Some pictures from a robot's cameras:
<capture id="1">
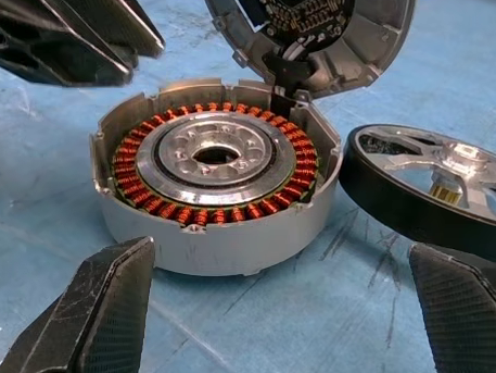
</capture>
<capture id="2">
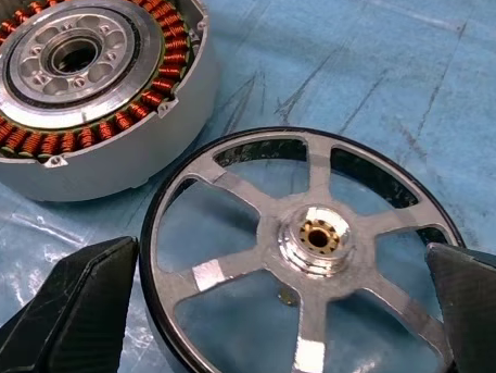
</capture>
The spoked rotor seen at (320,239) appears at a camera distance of 4.6 inches.
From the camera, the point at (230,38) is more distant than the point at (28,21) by 1.0 inches.
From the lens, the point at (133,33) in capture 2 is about 5.8 inches away.
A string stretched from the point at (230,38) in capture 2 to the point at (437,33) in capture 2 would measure 3.2 inches.
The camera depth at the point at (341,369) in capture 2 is 4.5 inches.
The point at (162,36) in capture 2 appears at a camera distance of 5.9 inches.
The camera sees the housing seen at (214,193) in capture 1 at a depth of 5.9 inches.
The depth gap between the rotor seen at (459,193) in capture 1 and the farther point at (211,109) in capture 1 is 1.6 inches.
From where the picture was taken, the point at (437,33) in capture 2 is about 6.8 inches away.
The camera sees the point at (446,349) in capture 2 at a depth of 3.9 inches.
